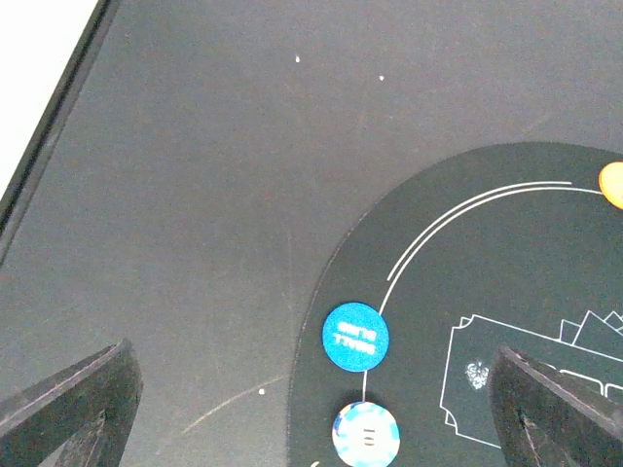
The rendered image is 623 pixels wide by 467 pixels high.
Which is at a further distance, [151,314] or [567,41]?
[567,41]

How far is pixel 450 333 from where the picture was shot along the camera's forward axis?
0.285 m

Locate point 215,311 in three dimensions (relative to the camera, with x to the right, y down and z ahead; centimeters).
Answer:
(-7.1, 5.5, 27.8)

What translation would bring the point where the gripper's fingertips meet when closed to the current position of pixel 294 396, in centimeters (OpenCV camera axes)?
(-1.3, 7.6, 16.4)

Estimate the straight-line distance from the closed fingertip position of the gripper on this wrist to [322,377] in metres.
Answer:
0.183

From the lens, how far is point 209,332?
0.895 ft

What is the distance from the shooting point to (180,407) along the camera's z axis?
0.254 m

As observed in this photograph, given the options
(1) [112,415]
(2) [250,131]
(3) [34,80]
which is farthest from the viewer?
(3) [34,80]

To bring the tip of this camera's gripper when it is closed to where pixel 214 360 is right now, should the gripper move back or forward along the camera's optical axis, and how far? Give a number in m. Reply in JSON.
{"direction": "forward", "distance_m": 0.171}

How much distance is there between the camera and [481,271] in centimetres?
30.6

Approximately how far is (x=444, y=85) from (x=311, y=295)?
0.828ft

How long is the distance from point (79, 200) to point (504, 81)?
41.3 cm

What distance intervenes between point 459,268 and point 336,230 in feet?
0.340

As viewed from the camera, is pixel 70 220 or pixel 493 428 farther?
pixel 70 220

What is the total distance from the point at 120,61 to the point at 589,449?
0.422 m

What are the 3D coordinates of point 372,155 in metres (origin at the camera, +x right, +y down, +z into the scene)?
(0.053, -0.072, 0.340)

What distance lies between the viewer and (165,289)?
0.923ft

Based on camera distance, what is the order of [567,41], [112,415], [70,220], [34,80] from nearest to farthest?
[112,415] < [70,220] < [34,80] < [567,41]

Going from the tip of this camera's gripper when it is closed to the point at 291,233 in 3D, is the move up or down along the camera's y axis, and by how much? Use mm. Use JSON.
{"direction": "up", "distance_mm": 35}

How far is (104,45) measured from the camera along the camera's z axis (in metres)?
0.362

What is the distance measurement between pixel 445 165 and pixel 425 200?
4.2cm

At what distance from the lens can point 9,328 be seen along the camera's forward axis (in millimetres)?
262

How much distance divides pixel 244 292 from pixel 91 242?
0.124 metres

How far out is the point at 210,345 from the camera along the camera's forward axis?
270mm

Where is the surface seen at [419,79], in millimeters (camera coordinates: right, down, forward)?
(106, -157, 379)

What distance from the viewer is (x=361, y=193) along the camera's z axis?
1.068 feet

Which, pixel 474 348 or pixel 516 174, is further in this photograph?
pixel 516 174
